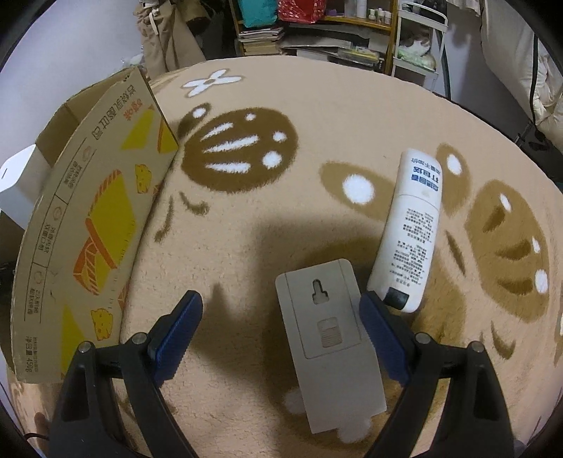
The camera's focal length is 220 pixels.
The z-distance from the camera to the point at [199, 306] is 10.7 centimeters.
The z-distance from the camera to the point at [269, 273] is 14.5 centimeters.
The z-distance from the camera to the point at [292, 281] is 13.0 centimeters.
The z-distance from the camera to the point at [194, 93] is 25.4 centimeters.
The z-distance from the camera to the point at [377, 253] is 14.2 centimeters.
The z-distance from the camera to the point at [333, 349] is 11.0 centimeters.
